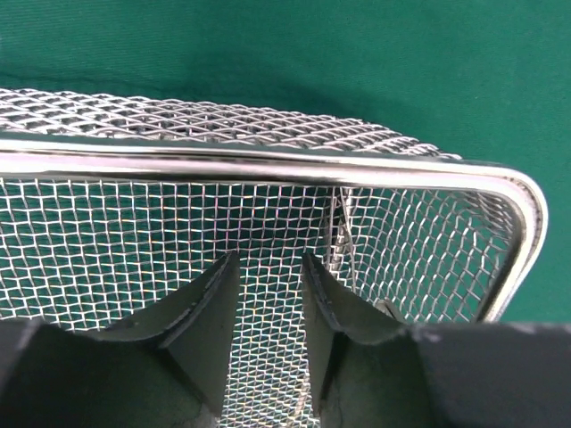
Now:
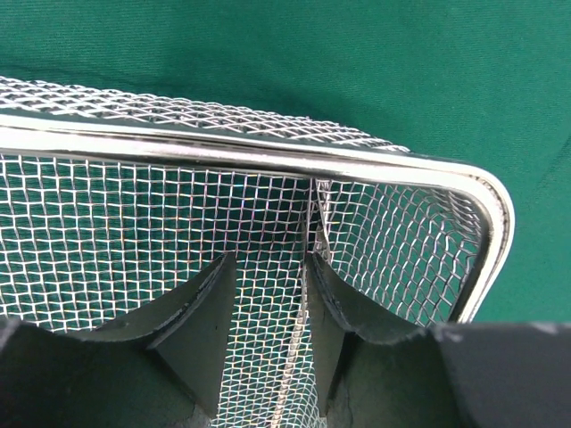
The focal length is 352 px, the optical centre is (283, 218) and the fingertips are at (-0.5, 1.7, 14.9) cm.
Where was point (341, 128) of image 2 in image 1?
[364, 125]
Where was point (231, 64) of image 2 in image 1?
[254, 65]
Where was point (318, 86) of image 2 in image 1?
[341, 82]
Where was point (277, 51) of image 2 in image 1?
[298, 49]
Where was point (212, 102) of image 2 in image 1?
[237, 104]
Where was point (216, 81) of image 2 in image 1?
[239, 82]
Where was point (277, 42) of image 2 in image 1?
[298, 40]
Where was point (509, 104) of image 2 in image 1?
[535, 91]
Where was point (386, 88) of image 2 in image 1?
[409, 81]
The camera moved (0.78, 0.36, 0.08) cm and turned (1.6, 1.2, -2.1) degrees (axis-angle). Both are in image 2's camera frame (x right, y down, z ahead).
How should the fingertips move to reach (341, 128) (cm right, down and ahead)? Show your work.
Same point in image 1: (364, 125)
Lens distortion: small
Corrected for the turn = (364, 125) rotated by (-1.6, -1.2, 2.1) degrees = (359, 139)
Disparity in x = 359 - 341 = 18 px
Pixels from centre = 359 - 283 = 76 px
Depth = (focal length * move right - pixels from centre * move ahead) / disparity = (352 * 0.78 - 76 * 0.08) / 18 = (274.56 - 6.08) / 18 = 268.48 / 18 = 14.9 cm
Right of the camera = (x - centre x) * depth / focal length = (341 - 283) * 14.9 / 352 = 2.5 cm
Down from the camera = (y - centre y) * depth / focal length = (128 - 218) * 14.9 / 352 = -3.8 cm
From the fingertips = (right, down, depth) - fingertips = (2.5, -3.8, 14.9) - (-0.5, 1.7, 14.9) = (3.0, -5.5, 0.0) cm
Would the fingertips close on that exact spot? no
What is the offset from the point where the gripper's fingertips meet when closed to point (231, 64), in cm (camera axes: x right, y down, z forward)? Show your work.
Same point in image 1: (254, 65)
Lens distortion: small
Corrected for the turn = (254, 65) rotated by (-1.6, -1.2, 2.1) degrees = (252, 75)
Disparity in x = 252 - 231 = 21 px
Pixels from centre = 252 - 283 = -31 px
Depth = (focal length * move right - pixels from centre * move ahead) / disparity = (352 * 0.78 - (-31) * 0.08) / 21 = (274.56 - (-2.48)) / 21 = 277.04 / 21 = 13.2 cm
Right of the camera = (x - centre x) * depth / focal length = (231 - 283) * 13.2 / 352 = -1.9 cm
Down from the camera = (y - centre y) * depth / focal length = (64 - 218) * 13.2 / 352 = -5.8 cm
From the fingertips = (right, down, depth) - fingertips = (-1.9, -5.8, 13.2) - (-0.5, 1.7, 14.9) = (-1.4, -7.5, -1.7) cm
Would the fingertips close on that exact spot? no
